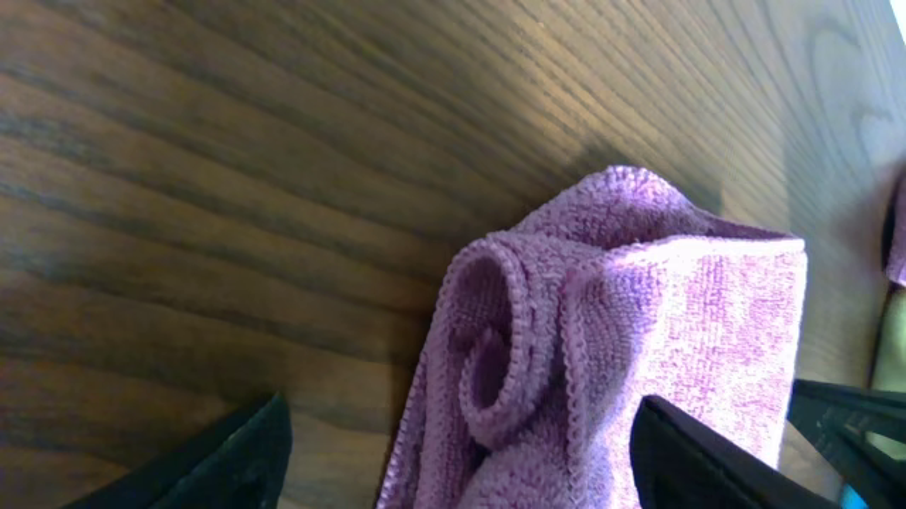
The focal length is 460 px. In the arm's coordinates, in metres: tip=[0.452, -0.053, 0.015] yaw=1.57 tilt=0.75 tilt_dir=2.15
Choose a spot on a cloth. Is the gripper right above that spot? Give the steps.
Cloth: pixel (624, 301)
Going straight down, the gripper lands at: (389, 382)
Error right in the picture: about 0.041 m
Error up in the picture: about 0.022 m
Picture right, in the arm's axes = (cos(yaw), sin(yaw)) = (cos(1.57), sin(1.57)) = (0.001, 1.000)
Picture up, in the arm's axes = (-sin(yaw), cos(yaw)) = (-1.000, 0.001)
Move = error right * picture right + error up * picture up = 0.041 * (0.001, 1.000) + 0.022 * (-1.000, 0.001) = (-0.022, 0.041) m
Goal = tip + move = (0.452, -0.053) + (-0.022, 0.041) = (0.430, -0.012) m
Distance to move = sqrt((-0.022)^2 + 0.041^2) = 0.047 m
Lined up (within 0.02 m)? 0.047 >= 0.02, so no
